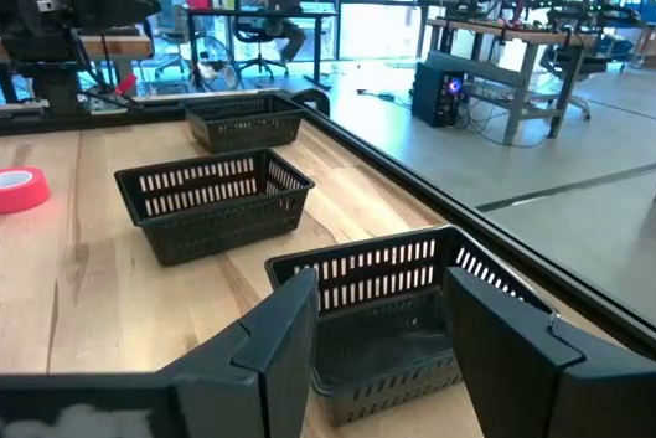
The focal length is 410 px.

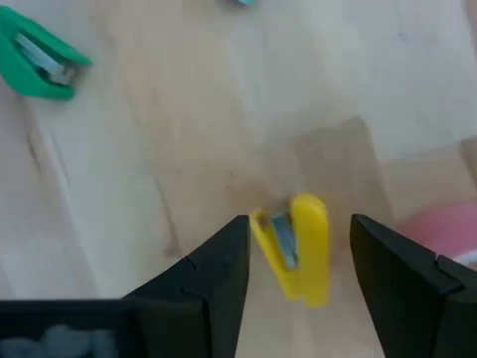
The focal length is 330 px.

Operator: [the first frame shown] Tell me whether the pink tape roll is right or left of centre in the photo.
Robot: left
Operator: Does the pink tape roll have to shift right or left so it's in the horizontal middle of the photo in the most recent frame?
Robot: left
